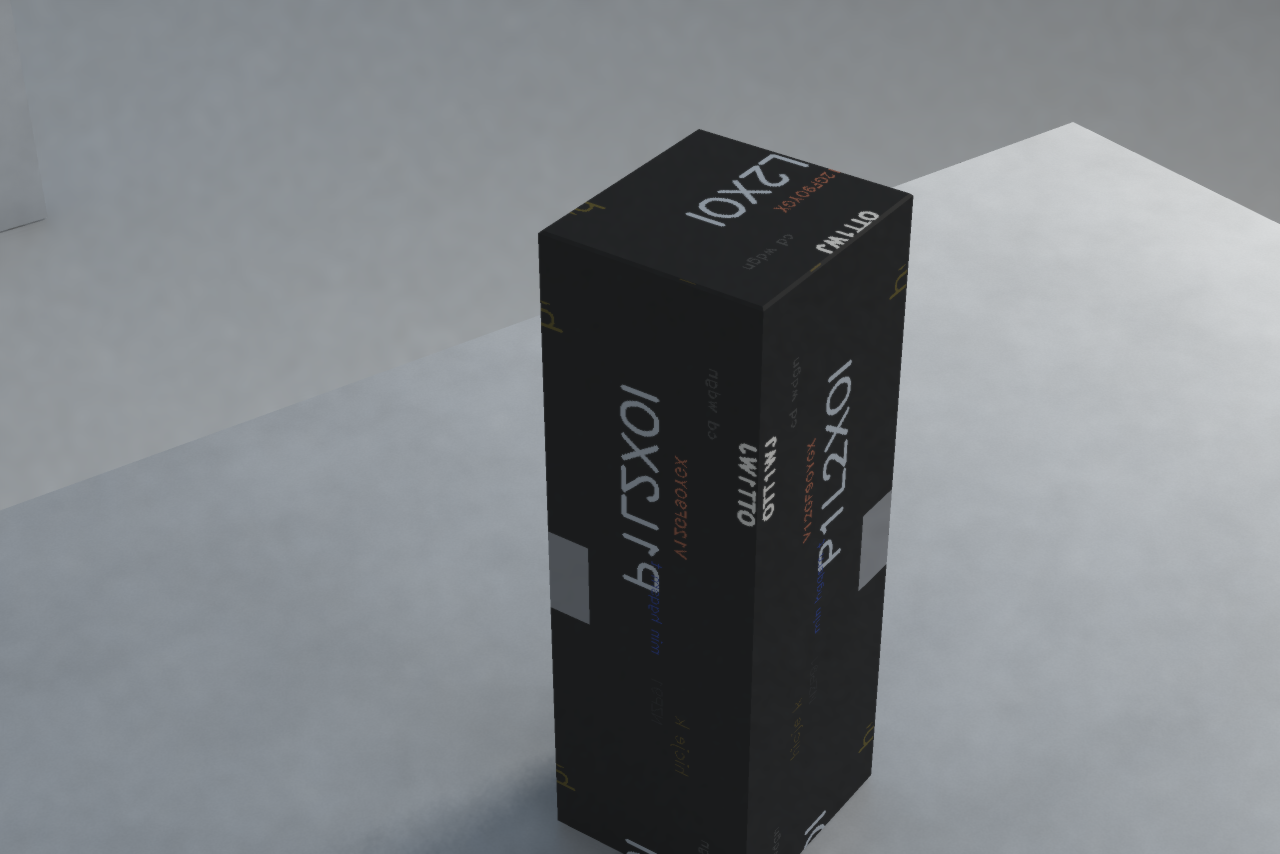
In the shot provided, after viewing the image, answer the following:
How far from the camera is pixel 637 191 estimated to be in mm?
580

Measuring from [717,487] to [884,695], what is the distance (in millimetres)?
185

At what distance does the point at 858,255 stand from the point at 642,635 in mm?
126

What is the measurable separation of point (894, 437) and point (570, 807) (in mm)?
154

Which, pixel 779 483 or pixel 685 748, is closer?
pixel 779 483

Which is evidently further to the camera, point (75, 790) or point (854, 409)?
point (75, 790)

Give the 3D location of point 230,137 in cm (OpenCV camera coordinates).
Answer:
(-49.5, -35.0, 265.7)

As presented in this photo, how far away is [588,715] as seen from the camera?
2.110ft

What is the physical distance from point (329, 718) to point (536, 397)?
0.661 feet

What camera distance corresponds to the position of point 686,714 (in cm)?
61.6

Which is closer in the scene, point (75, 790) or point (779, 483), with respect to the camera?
point (779, 483)

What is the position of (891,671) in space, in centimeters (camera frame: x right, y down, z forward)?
(8.4, 8.2, 73.6)

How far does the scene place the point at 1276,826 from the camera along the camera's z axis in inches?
26.54

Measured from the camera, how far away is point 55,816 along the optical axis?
680mm

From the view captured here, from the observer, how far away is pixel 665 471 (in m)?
0.58

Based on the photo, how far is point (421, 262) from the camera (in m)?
2.40

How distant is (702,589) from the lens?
588 millimetres

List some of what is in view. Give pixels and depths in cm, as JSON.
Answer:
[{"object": "box", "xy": [719, 494], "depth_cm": 56.8}]
